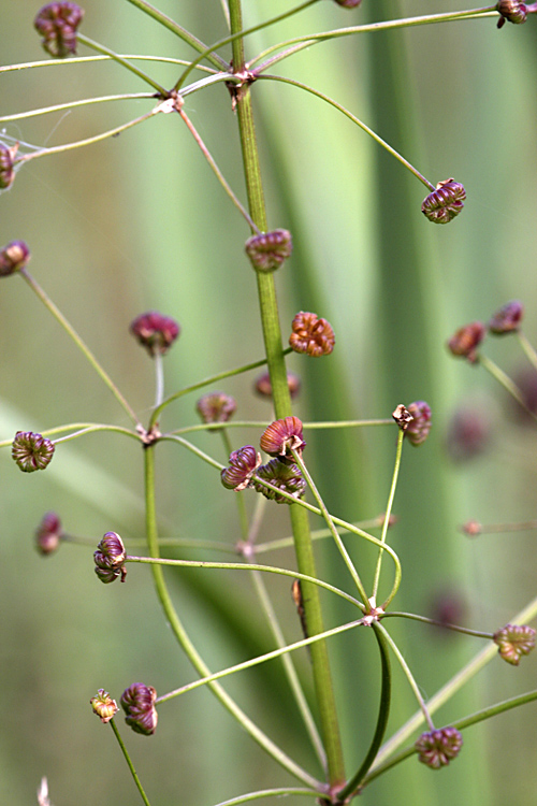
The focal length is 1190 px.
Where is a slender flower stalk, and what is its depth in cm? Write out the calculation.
Pixel: (189, 645)
Edge pixels: (144, 451), (318, 790)
Apparent size = sqrt((318 - 144)^2 + (790 - 451)^2) = 381 px
Real size ≈ 4.5 cm
Depth = focal length * real size / apparent size = 1190 * 4.5 / 381 = 14.1 cm
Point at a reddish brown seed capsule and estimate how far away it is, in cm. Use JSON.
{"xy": [140, 708], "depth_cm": 12.1}
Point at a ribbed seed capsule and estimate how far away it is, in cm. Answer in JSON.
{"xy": [280, 480], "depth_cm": 12.4}
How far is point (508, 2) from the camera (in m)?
0.12
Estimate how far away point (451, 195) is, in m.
0.12
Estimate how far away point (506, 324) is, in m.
0.17
